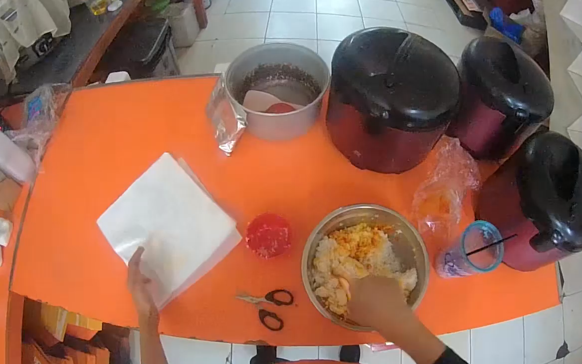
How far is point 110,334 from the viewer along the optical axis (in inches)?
42.39

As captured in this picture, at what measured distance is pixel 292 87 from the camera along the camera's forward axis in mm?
805

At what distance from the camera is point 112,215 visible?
624 millimetres

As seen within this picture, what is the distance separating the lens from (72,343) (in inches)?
33.72

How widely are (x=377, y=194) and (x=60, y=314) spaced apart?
1206mm

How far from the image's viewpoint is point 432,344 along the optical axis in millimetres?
320

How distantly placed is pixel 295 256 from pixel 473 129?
482 mm

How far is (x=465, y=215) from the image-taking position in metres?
0.635

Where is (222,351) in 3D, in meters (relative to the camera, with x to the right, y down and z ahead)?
(-0.314, 0.770, 1.217)

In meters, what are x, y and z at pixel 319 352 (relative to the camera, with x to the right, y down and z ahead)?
(0.128, 0.803, 1.273)

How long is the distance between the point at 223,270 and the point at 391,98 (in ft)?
1.507

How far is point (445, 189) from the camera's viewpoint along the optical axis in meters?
0.593

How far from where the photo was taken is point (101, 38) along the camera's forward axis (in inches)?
39.56

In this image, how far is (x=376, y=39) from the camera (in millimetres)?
526

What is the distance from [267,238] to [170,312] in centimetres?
26.1

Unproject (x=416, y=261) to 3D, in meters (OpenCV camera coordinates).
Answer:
(0.244, 0.155, 0.547)

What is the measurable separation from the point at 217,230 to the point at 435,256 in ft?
1.564

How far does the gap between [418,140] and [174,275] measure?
571 mm
